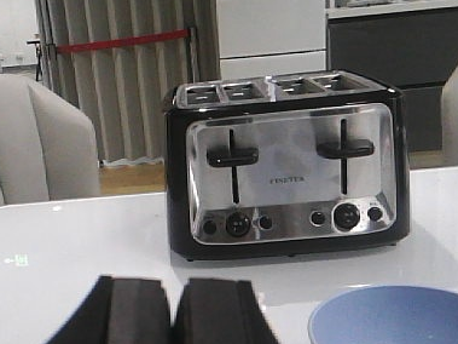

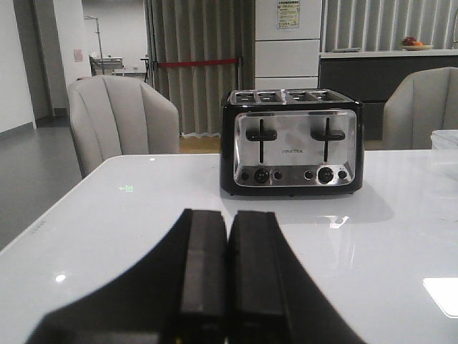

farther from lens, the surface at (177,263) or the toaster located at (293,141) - The toaster located at (293,141)
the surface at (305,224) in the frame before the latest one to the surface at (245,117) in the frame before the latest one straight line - 13 centimetres
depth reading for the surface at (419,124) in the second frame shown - 165 centimetres
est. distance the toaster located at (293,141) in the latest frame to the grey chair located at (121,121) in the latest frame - 118 centimetres
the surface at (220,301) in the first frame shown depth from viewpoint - 11 centimetres
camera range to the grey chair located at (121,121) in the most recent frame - 162 centimetres
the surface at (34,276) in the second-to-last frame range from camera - 66 centimetres
